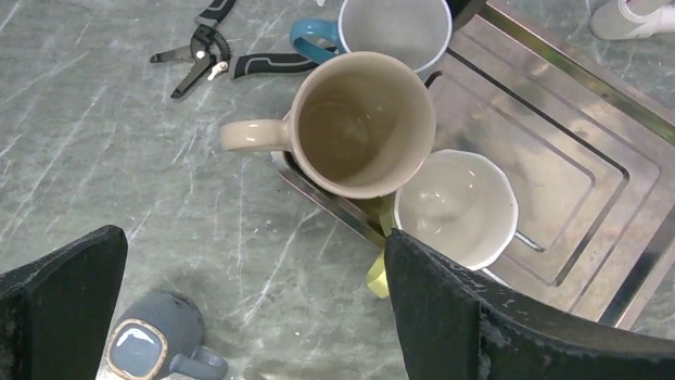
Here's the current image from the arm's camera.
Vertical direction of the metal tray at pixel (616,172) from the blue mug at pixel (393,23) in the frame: down
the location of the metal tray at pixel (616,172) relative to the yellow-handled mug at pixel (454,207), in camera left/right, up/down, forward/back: 16.4 cm to the right, 3.1 cm up and 3.4 cm forward
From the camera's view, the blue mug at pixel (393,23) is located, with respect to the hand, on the right.
